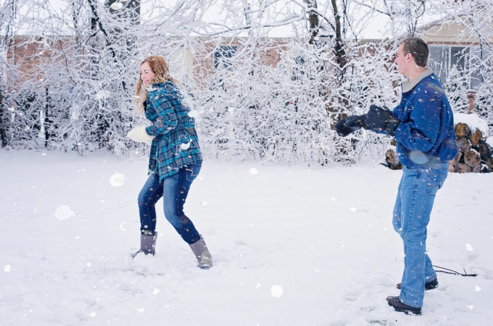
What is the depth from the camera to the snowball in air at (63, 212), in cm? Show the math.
Edge pixels: (54, 212), (74, 212)
True span parallel to the image plane ≈ 24.8 cm
Span in pixels = 74 − 54 = 20 px
Focal length ≈ 440 px
Distance = focal length × true span / span in pixels = 440 × 24.8 / 20 = 545.6 cm
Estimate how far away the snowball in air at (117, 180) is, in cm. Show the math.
Edge pixels: (109, 179), (124, 179)
True span parallel to the image plane ≈ 27.8 cm
Span in pixels = 124 − 109 = 15 px
Distance = focal length × true span / span in pixels = 440 × 27.8 / 15 = 815.5 cm
